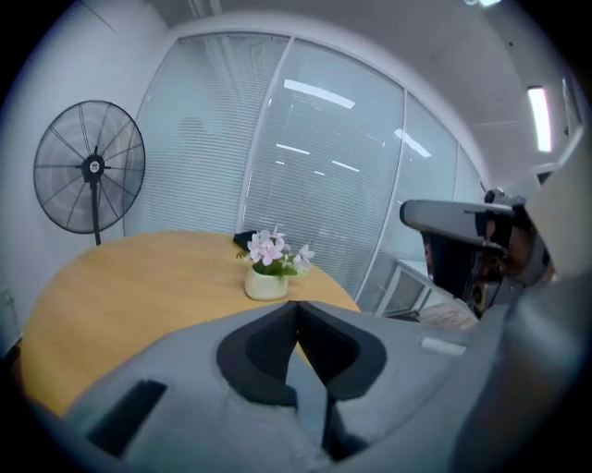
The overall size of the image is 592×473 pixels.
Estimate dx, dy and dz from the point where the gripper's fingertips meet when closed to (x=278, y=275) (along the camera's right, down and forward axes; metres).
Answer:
(-0.054, 0.060, 0.255)

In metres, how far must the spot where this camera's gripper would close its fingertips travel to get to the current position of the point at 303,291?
0.375

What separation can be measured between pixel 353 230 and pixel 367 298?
0.775m

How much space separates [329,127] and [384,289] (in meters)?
1.572

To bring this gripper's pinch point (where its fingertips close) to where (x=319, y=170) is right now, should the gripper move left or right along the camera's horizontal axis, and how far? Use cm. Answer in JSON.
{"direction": "right", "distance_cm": 15.2}

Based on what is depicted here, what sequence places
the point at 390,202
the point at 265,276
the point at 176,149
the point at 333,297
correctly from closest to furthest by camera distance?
the point at 265,276
the point at 333,297
the point at 176,149
the point at 390,202

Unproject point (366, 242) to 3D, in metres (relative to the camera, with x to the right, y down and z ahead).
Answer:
(0.590, 0.074, 1.097)

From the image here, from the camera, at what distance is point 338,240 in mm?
1047

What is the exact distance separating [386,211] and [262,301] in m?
1.166

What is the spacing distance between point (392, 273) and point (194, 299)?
5.211 feet

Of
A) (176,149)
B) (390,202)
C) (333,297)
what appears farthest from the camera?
(390,202)

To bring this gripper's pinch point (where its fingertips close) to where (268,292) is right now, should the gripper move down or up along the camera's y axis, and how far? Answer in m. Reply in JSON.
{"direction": "down", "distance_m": 0.106}

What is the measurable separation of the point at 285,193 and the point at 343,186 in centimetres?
42.2

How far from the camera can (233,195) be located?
2.780 ft

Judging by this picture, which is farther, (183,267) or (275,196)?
(275,196)

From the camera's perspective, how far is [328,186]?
36.77 inches

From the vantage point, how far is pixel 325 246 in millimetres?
1040

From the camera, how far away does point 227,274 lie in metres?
0.435

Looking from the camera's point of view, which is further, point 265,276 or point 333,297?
point 333,297

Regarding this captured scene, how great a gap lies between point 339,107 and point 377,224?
961 millimetres

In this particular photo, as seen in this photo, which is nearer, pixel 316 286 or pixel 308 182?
pixel 316 286

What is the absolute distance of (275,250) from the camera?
14.08 inches

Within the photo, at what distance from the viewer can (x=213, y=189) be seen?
817 millimetres

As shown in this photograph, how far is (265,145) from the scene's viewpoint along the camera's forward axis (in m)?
0.800

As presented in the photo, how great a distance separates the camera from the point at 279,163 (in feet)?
2.772

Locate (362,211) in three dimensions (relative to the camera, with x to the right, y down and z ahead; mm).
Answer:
(512, -176, 1020)

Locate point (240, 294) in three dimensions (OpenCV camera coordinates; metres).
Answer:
(-0.157, 0.173, 0.366)
